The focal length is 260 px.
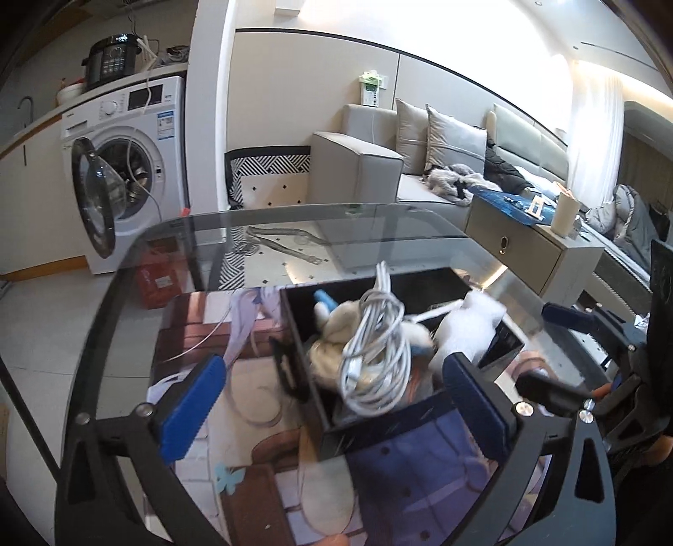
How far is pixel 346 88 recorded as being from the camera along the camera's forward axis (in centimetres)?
126.9

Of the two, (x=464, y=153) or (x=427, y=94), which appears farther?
(x=427, y=94)

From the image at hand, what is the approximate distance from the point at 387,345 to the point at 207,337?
0.187m

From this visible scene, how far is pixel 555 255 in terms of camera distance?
0.549 meters

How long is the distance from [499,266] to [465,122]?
1.796 metres

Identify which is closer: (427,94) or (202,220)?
(202,220)

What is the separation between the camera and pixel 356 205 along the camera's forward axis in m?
0.591

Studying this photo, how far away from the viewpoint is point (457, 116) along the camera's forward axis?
1.526 m

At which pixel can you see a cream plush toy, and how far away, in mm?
(337, 331), 189 mm

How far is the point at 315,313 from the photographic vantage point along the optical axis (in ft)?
0.648

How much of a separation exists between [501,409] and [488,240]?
2.968 ft

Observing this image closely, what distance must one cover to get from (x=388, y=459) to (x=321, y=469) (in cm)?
5.2

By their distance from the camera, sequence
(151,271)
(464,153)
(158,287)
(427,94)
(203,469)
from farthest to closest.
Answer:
(427,94) > (464,153) > (151,271) > (158,287) > (203,469)

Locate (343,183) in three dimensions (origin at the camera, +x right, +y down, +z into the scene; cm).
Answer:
(3.5, -39.5, 101.4)

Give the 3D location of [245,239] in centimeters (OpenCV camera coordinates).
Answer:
(-15.5, -7.0, 42.8)

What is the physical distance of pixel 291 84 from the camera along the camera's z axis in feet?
3.857

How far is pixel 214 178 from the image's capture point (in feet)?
3.043

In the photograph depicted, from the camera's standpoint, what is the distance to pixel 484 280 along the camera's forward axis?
38.4 centimetres
